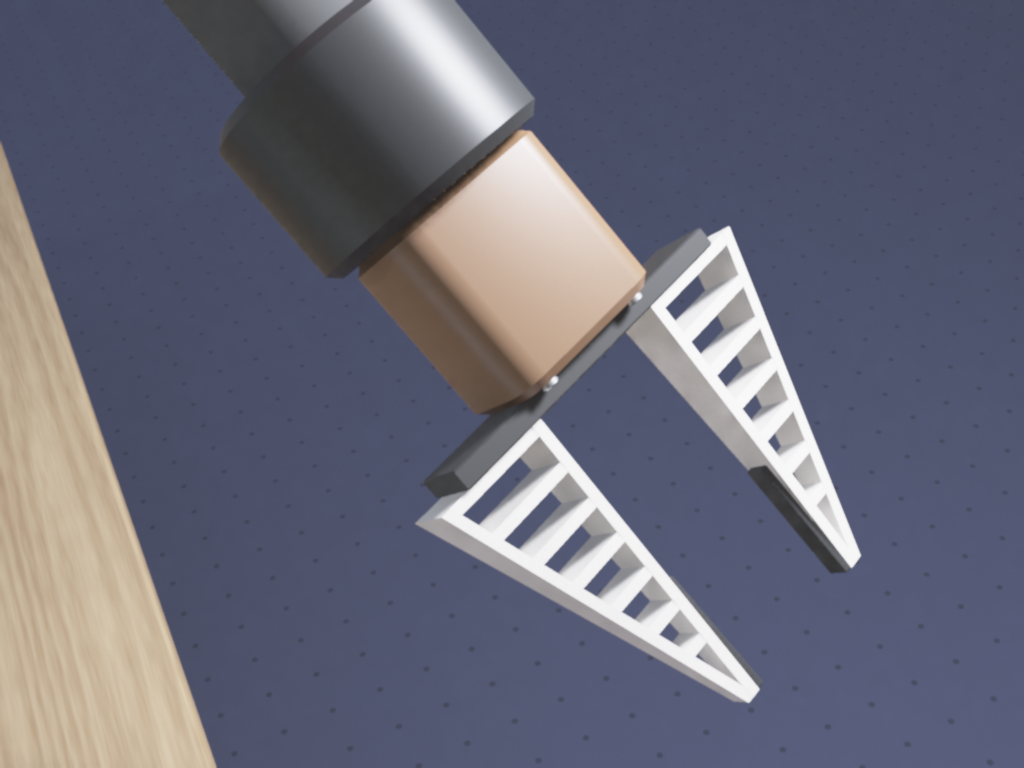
**Question:** Depth to the point at [58, 550], please. (in centimetres) Number only.
**Answer:** 54.3

**Question:** Checking: how far is the point at [409, 243] from my camera right now? (in centimetres) Number only.
**Answer:** 28.9

**Question:** What distance separates the point at [783, 506] from the camera? (in centimetres) Number only.
**Answer:** 33.9

**Question:** Checking: how far is the point at [471, 344] from my camera right now? (in centimetres) Number only.
**Answer:** 29.5

**Question:** Tell me the distance from the camera to the point at [915, 174]. (in centimetres) Number only.
**Answer:** 194.9

**Question:** What's the extra depth of the point at [648, 742] beyond the point at [450, 520]? (in centimetres) Number only.
**Answer:** 89.2

**Question:** I need the actual distance from the point at [648, 742] to the point at [915, 174], not the on-screen one. (in centimetres) Number only.
**Answer:** 114.2

